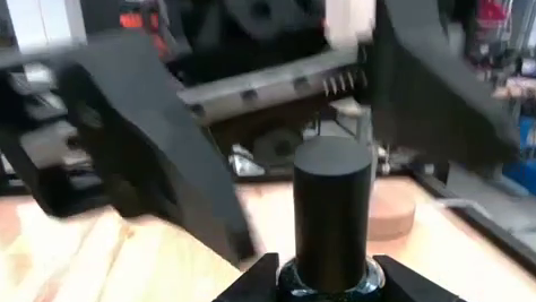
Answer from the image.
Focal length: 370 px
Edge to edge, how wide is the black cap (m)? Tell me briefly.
Around 0.015 meters, I'd say.
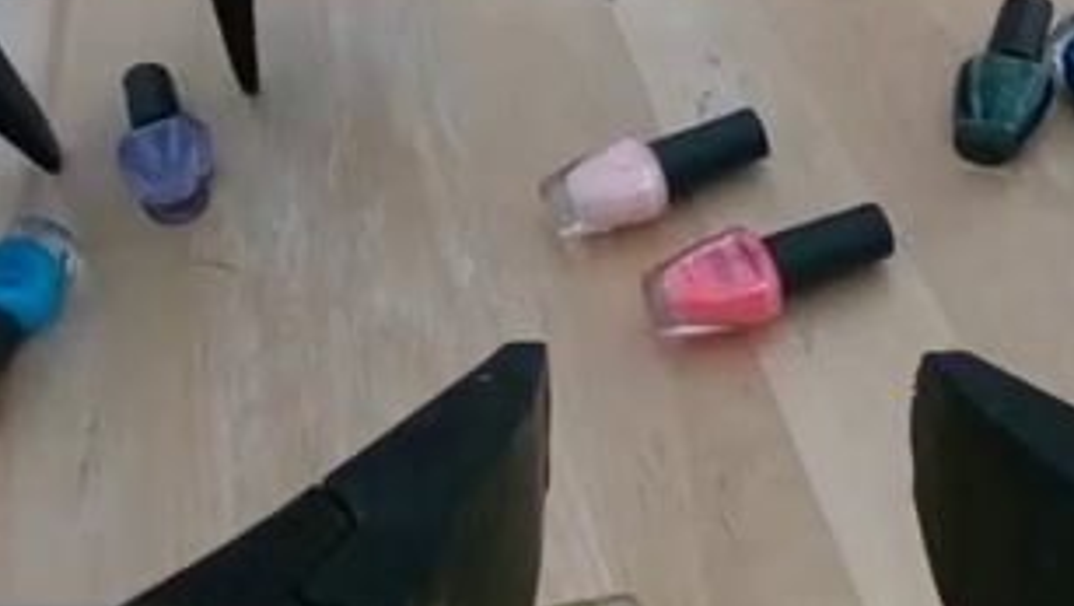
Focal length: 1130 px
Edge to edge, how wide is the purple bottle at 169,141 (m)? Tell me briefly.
Around 0.025 meters, I'd say.
